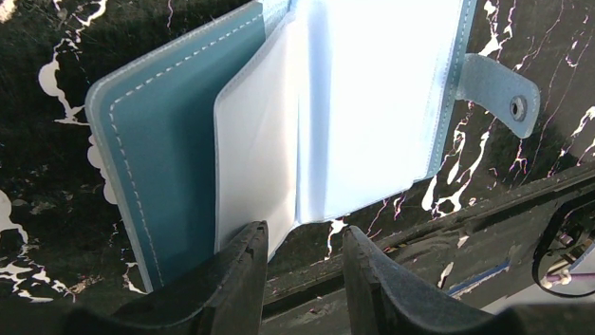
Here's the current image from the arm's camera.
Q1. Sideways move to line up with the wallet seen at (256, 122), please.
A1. left: 1.5 cm

